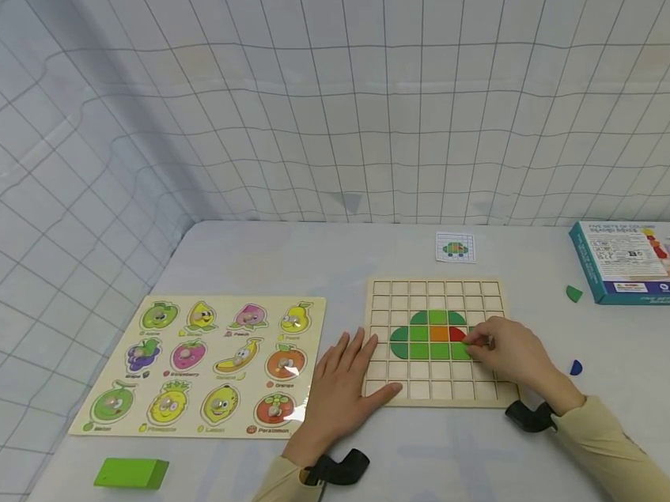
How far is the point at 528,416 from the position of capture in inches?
16.71

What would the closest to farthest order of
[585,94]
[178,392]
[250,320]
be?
[585,94]
[178,392]
[250,320]

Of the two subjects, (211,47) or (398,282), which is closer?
(211,47)

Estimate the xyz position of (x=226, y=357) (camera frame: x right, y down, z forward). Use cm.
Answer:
(-15.0, 16.7, 57.3)

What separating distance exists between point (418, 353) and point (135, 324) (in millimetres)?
429

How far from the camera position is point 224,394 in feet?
1.761

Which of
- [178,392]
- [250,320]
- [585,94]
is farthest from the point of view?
[250,320]

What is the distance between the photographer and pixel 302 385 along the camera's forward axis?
0.530 meters

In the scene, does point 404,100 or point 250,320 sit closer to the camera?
point 404,100

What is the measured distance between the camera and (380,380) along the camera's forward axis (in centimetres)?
51.7

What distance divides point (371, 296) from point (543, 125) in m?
0.380

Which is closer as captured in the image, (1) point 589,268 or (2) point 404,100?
(2) point 404,100

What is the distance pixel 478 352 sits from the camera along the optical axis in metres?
0.482

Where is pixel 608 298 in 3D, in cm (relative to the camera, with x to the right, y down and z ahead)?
(41.3, 8.1, 51.6)

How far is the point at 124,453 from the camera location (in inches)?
20.26

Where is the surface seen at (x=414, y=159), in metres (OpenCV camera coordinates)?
(0.124, -0.160, 0.580)

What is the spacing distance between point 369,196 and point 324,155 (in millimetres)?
114

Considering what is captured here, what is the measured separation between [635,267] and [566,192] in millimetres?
173

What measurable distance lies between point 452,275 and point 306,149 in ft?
1.063

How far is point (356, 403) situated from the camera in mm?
475

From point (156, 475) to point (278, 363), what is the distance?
181mm

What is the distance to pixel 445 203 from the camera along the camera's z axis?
2.135 ft

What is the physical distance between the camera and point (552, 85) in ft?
1.454
